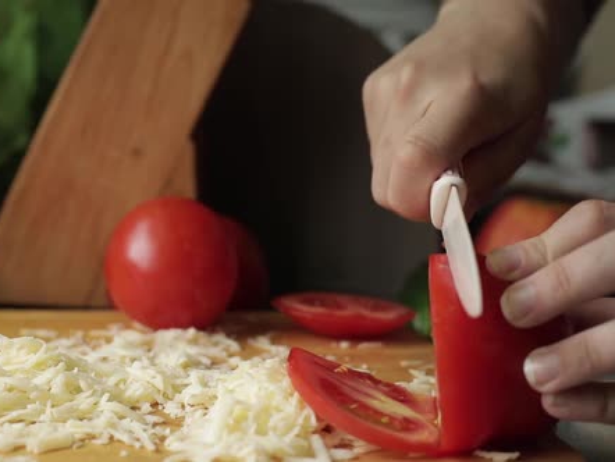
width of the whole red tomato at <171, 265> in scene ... 2.8 inches
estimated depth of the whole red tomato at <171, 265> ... 28.7 inches
